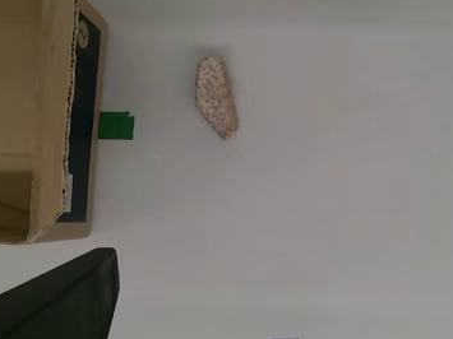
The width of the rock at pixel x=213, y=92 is 3.0 centimetres.
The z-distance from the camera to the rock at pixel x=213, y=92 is 40.9 centimetres.
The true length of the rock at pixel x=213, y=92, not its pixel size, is 6.6 centimetres.
